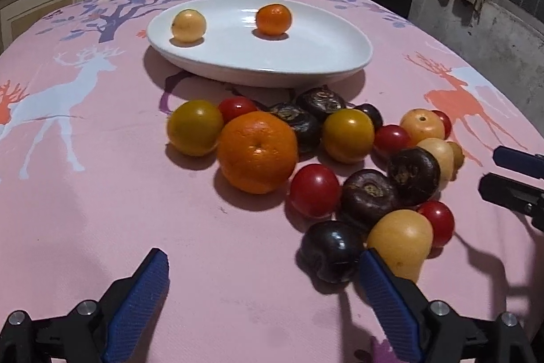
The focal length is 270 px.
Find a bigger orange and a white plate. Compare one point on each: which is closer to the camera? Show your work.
Bigger orange: pixel (257, 153), depth ≈ 14.4 cm
White plate: pixel (322, 46), depth ≈ 31.2 cm
Compare the depths: 14.4 < 31.2
Closer: bigger orange
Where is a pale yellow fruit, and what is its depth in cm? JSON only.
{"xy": [401, 237], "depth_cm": 11.4}
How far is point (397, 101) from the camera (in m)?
0.26
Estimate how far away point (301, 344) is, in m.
0.11
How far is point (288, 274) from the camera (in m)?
0.14
